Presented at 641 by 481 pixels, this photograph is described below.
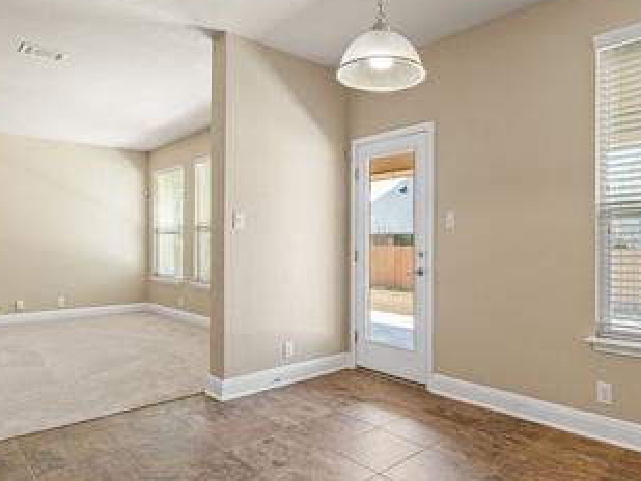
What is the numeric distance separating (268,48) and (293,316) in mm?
2309

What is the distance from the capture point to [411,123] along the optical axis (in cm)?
394

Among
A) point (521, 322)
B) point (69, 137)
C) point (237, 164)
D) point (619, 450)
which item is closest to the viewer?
point (619, 450)

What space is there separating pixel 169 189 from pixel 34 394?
4696mm

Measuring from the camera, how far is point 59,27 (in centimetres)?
387

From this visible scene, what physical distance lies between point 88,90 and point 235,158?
2.51m

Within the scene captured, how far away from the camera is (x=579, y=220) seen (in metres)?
2.80

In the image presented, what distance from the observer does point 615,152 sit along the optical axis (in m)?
2.67

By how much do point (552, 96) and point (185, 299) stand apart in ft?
19.9

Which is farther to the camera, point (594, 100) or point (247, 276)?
point (247, 276)

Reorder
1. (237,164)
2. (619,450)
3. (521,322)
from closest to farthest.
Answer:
(619,450)
(521,322)
(237,164)

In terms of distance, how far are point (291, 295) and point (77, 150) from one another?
5.53m

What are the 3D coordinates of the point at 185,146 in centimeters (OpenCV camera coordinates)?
(-201, -147, 764)

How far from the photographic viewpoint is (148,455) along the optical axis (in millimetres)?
2867

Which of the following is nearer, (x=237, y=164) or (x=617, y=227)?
(x=617, y=227)

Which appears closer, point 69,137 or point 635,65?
point 635,65

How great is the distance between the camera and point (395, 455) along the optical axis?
2.67m

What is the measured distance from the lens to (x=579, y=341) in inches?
110

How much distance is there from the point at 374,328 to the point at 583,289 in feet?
6.57

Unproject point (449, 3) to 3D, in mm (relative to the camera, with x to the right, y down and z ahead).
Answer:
(923, -1646, 3182)

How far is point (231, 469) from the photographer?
8.63 feet

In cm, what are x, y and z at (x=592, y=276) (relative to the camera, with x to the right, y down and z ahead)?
(172, 23, 274)

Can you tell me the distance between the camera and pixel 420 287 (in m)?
3.85
